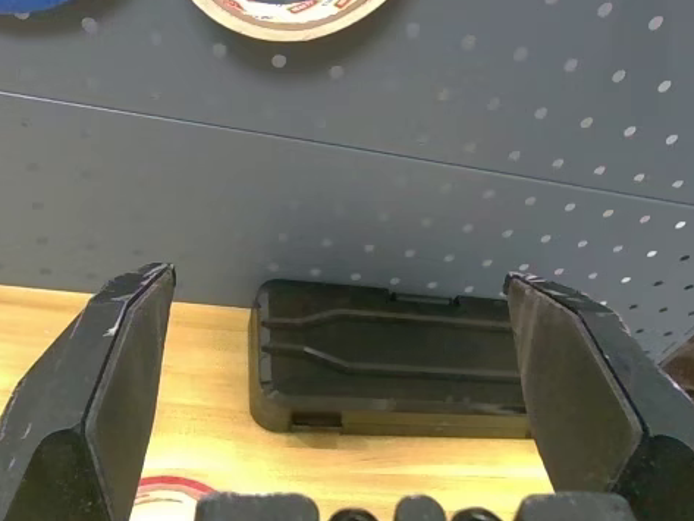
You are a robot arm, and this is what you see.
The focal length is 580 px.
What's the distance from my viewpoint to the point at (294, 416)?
11.7 inches from the camera.
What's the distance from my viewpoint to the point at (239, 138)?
10.2 inches from the camera.
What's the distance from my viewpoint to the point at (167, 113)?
9.6 inches from the camera.
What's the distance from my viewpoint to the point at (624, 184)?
12.7 inches from the camera.
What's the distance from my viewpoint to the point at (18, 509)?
2.5 inches from the camera.
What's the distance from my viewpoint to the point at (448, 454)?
13.4 inches from the camera.
